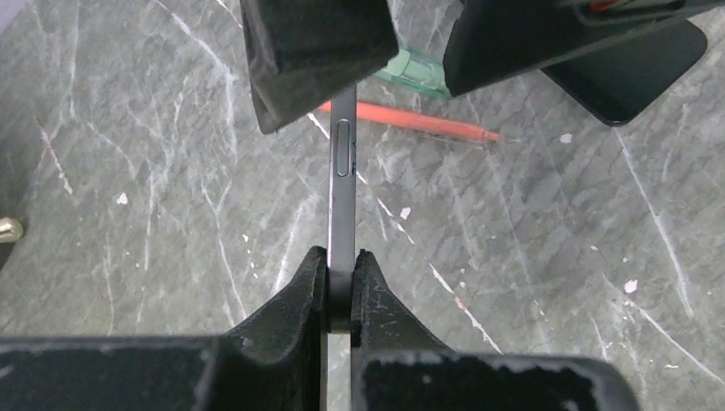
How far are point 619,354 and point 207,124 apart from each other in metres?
0.339

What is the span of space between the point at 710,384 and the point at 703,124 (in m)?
0.143

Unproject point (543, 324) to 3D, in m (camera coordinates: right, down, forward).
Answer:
(0.109, 0.072, 0.273)

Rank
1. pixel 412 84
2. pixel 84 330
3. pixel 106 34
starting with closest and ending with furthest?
pixel 412 84 → pixel 84 330 → pixel 106 34

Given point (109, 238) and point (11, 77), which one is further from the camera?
point (11, 77)

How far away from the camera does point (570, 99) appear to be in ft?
0.925

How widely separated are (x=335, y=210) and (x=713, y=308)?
0.239m

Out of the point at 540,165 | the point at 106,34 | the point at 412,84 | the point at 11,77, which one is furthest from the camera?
the point at 11,77

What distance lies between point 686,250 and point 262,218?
277 millimetres

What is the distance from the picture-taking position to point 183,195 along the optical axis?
380 mm

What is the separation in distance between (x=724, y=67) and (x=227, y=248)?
0.349m

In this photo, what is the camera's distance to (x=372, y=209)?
0.320 metres

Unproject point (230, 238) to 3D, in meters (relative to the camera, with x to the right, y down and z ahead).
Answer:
(-0.104, 0.026, 0.359)

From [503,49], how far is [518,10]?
0.041ft

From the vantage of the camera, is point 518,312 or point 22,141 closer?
point 518,312

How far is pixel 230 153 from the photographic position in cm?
36.8

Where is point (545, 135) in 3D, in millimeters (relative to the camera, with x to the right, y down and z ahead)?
(115, -44, 285)

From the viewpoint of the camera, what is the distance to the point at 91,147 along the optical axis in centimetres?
42.5

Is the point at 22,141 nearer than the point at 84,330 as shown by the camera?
No

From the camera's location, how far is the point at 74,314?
0.409 meters

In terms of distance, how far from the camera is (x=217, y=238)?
0.363 metres

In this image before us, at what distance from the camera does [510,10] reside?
5.37 inches

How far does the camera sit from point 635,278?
0.259m
